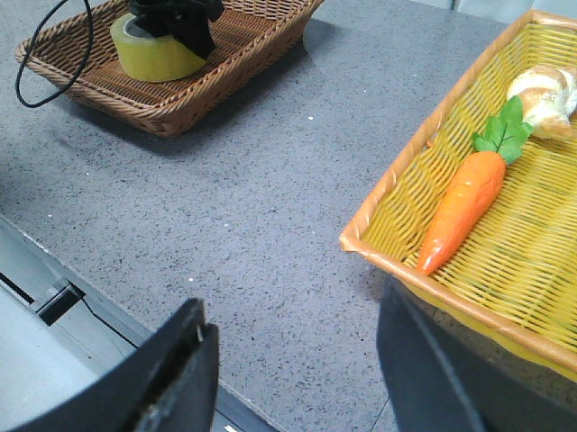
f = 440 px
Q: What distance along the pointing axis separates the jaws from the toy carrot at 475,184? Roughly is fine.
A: 26 cm ahead.
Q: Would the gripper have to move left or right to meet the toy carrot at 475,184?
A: Right, judging by the image.
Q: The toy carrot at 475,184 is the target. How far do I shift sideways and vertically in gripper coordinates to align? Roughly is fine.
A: The gripper should go 15 cm to the right and 4 cm down.
